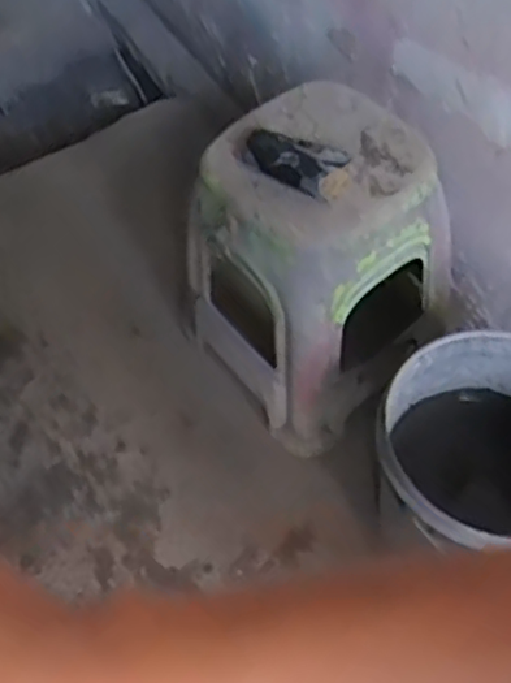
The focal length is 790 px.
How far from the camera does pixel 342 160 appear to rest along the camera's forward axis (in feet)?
3.679

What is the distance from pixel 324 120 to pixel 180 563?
0.807 m

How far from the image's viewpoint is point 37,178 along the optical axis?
1756 mm

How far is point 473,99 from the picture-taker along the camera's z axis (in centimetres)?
126.6

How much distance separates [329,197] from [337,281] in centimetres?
11.9

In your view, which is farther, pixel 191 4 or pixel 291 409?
pixel 191 4

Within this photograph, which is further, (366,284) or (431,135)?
(431,135)

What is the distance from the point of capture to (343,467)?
5.086ft

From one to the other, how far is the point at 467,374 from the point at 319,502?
0.409 m

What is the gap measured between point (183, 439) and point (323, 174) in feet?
2.119

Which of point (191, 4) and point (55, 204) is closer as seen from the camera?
point (55, 204)

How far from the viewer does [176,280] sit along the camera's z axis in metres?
1.678

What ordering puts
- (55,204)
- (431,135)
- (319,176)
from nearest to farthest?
(319,176), (431,135), (55,204)

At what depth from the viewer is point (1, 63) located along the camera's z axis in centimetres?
231.0

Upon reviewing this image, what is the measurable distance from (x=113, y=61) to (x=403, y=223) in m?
1.542

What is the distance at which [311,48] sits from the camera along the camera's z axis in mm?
1582

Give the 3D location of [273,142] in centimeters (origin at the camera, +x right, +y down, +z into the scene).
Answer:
(2.6, -28.5, 114.3)

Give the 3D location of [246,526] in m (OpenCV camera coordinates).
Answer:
(-0.017, 0.346, 1.487)

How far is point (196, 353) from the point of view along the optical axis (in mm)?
1606

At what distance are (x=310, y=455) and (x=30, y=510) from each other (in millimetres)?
535

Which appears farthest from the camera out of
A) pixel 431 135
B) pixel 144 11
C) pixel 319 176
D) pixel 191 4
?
pixel 144 11

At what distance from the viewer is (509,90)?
1.196 meters

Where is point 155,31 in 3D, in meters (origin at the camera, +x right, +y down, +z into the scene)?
(-0.289, -0.893, 2.286)
